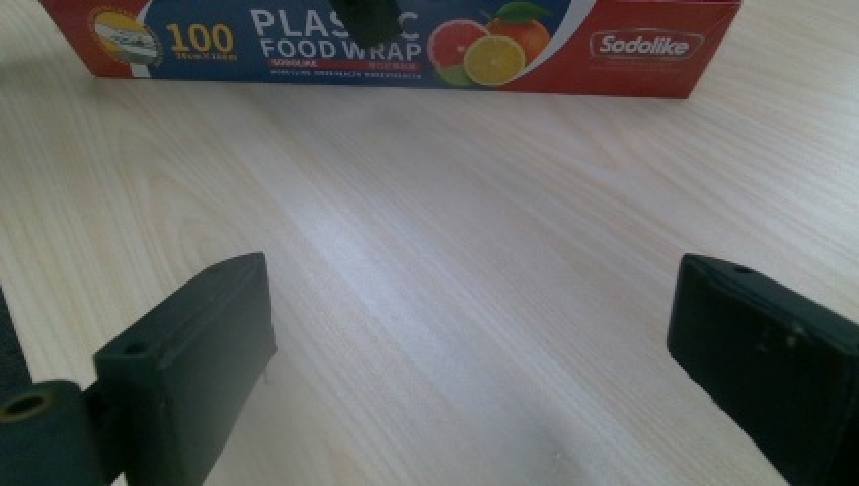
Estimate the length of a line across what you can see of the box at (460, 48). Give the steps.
Actual size ≈ 33.2 cm
Edges: (75, 48), (714, 48)
Size in pixels = 714 − 75 = 639 px
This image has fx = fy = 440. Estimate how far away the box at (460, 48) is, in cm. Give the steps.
Distance = focal length × actual size / size in pixels = 440 × 33.2 / 639 = 22.9 cm
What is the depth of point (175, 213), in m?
0.197
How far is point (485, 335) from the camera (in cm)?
16.2
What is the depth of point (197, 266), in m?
0.181
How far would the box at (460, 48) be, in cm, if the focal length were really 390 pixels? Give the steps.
Distance = focal length × actual size / size in pixels = 390 × 33.2 / 639 = 20.3 cm
